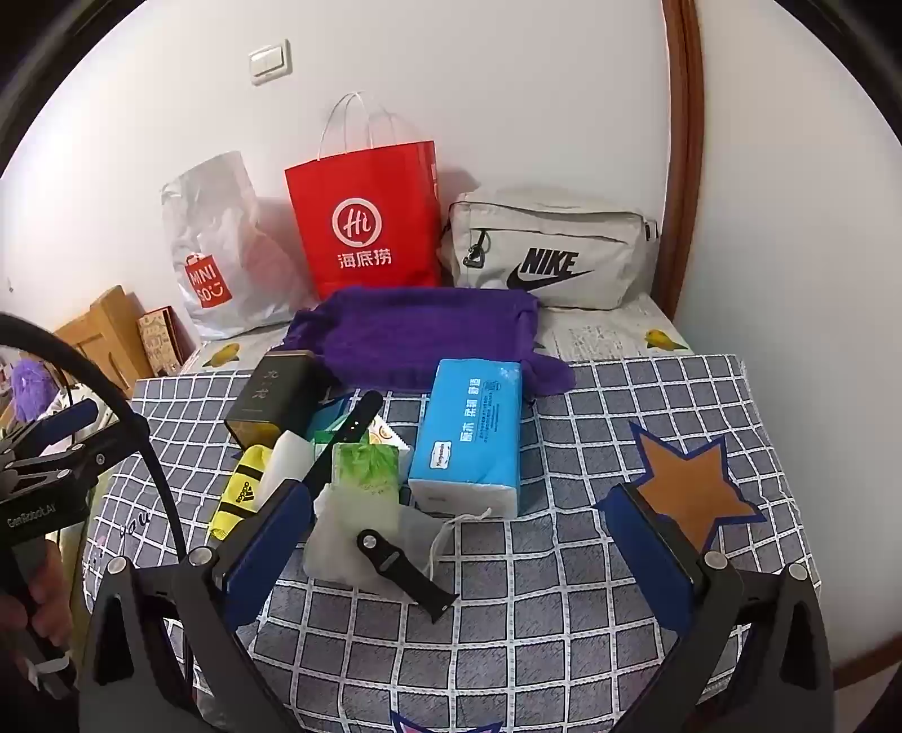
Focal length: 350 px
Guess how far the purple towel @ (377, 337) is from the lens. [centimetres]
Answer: 51.7 cm.
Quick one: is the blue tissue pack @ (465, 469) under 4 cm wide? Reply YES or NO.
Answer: NO.
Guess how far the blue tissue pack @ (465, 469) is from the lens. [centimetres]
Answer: 27.1 cm.
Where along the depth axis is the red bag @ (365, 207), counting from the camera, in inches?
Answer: 19.0 in.
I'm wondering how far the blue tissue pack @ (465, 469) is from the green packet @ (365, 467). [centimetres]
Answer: 8.3 cm.
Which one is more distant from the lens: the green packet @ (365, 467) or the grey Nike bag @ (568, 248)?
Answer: The grey Nike bag.
